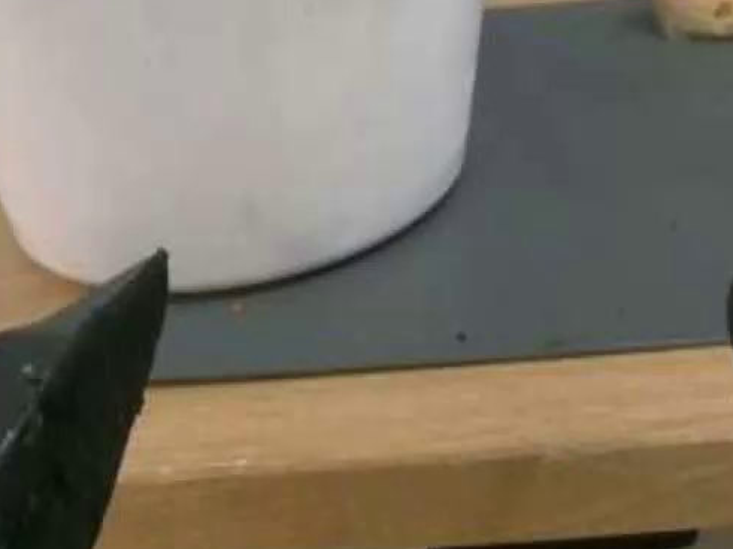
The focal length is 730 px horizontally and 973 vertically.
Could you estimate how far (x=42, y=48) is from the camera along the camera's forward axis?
0.217m

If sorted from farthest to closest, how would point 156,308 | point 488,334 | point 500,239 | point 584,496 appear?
point 500,239, point 488,334, point 584,496, point 156,308

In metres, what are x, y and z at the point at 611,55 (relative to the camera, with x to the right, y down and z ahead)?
(0.147, -0.098, 0.433)

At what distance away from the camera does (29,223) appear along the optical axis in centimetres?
26.7

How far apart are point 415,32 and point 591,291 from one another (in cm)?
8.5

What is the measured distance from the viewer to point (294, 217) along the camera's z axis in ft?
0.811

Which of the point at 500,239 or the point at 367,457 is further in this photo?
the point at 500,239

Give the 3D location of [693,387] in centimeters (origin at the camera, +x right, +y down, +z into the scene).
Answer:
(9.0, 2.3, 19.7)

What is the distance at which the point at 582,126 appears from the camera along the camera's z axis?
34.9 centimetres

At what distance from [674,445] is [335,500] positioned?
0.287 feet

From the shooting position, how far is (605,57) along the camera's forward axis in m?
0.434

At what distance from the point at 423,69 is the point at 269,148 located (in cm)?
5.5

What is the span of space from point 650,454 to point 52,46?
18.8 centimetres

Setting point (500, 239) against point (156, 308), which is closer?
point (156, 308)

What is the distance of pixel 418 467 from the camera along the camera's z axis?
0.186m

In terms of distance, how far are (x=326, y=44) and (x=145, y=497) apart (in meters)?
0.111

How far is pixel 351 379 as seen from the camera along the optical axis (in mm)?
216

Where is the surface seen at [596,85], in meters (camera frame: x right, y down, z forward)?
(0.126, -0.077, 0.395)

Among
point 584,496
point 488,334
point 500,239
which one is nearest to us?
point 584,496

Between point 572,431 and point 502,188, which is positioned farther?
point 502,188

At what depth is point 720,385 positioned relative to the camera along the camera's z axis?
0.646ft

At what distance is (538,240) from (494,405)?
0.080 meters

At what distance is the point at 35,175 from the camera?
0.247 m
